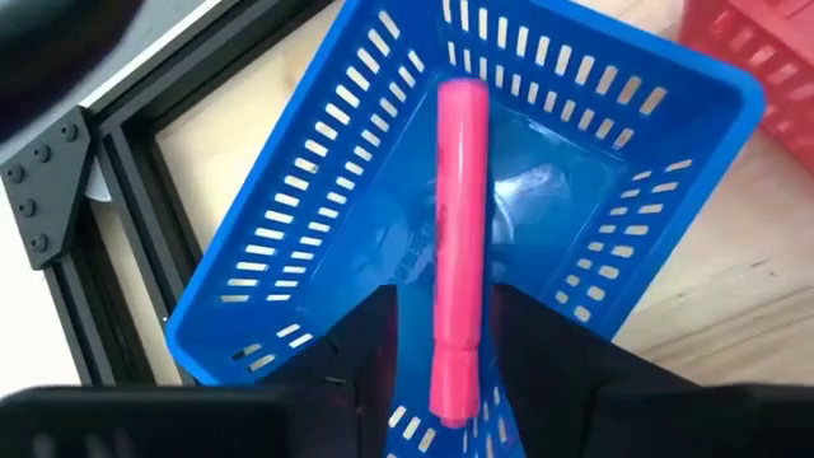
State whether the blue basket seen at (x=318, y=255) appears left or right of the gripper.
Should be left.

How much farther forward along the gripper's pointing direction is the blue basket seen at (x=318, y=255) than the fingertips?
6.5 cm more.

